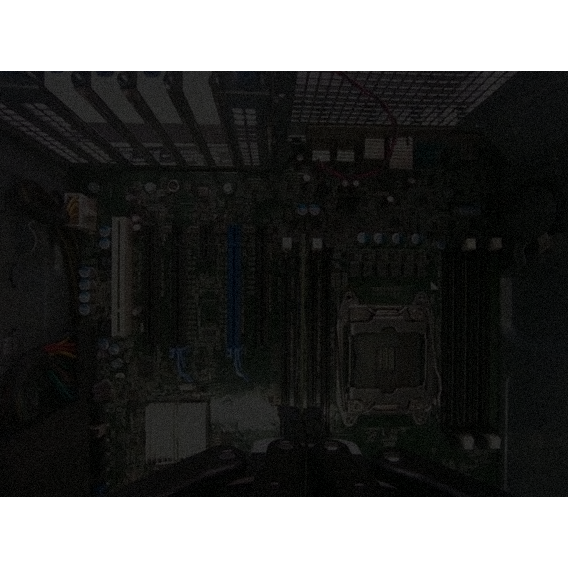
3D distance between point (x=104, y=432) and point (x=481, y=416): 29.2 centimetres
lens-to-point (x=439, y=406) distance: 27.3 centimetres
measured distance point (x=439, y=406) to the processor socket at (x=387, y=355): 5.9 centimetres
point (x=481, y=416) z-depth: 27.1 centimetres
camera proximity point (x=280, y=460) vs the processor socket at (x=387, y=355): Point (x=280, y=460)
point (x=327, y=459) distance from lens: 9.3 centimetres
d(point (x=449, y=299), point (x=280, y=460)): 22.5 centimetres
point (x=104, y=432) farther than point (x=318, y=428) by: 14.4 centimetres
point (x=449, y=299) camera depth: 27.1 centimetres
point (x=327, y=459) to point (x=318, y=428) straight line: 2.6 centimetres
